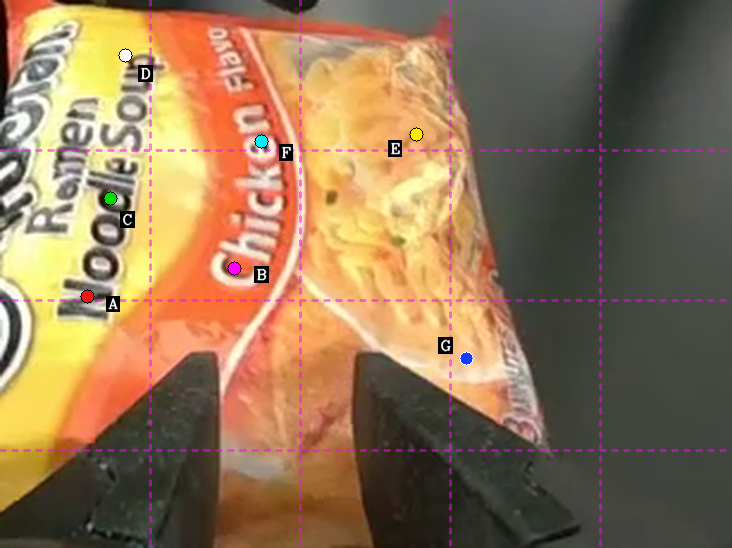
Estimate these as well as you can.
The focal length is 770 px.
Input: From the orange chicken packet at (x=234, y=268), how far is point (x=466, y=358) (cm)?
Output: 3.7cm
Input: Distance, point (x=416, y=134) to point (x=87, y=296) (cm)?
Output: 6.9cm
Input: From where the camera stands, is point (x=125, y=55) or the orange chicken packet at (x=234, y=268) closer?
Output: the orange chicken packet at (x=234, y=268)
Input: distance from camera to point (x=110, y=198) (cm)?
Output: 12.3cm
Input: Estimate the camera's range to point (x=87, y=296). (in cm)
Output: 11.0cm
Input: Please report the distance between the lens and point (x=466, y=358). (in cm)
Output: 11.8cm
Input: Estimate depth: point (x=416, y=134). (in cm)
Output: 14.7cm
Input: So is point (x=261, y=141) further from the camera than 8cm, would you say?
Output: yes
